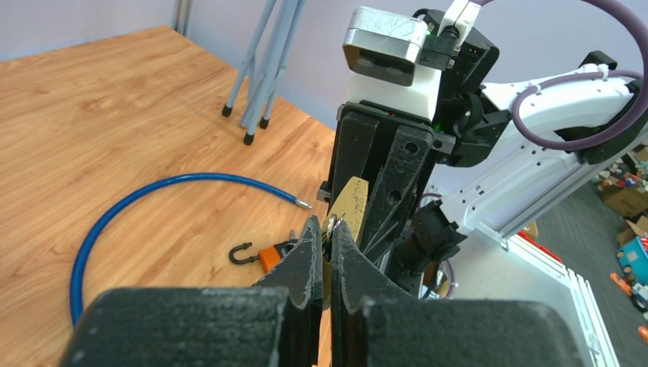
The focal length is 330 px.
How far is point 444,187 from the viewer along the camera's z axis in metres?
0.878

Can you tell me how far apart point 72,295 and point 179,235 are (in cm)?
14.5

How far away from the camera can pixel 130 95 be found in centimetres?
62.2

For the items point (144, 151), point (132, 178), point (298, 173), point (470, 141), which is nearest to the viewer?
point (470, 141)

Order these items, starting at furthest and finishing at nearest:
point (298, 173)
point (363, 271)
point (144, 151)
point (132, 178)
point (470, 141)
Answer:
point (298, 173) > point (144, 151) > point (132, 178) > point (470, 141) > point (363, 271)

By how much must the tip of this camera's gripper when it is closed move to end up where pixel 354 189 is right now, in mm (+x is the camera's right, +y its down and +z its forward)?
(13, -16, 11)

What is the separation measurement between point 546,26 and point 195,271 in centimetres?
74.4

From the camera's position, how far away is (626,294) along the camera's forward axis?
2.767m

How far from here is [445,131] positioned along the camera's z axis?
314 millimetres

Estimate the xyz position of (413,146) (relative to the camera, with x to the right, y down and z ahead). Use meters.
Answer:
(0.051, -0.025, 0.204)

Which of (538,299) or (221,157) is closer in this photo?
(221,157)

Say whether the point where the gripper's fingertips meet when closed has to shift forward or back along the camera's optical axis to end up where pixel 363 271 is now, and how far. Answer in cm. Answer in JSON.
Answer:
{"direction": "back", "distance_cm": 6.1}

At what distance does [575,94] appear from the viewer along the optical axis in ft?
1.163

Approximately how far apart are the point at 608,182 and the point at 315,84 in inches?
189.98

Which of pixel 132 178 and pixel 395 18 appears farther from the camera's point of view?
pixel 132 178

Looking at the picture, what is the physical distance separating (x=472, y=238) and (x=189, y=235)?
64.2 centimetres

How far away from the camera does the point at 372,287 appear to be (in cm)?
7.6

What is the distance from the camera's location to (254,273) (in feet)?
1.614

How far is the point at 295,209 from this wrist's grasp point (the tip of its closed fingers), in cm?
47.2

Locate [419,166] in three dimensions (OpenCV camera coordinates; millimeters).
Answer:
(55, -12, 204)

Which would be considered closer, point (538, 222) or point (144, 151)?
point (144, 151)

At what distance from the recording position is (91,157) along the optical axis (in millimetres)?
500

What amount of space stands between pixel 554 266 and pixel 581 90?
0.702 m

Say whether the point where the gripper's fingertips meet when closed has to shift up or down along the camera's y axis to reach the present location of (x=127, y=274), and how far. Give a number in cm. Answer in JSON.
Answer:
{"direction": "down", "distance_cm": 9.4}

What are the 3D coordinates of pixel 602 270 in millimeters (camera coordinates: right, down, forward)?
(2386, 733, 2858)

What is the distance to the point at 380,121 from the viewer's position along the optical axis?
20.9cm

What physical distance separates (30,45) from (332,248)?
0.755 metres
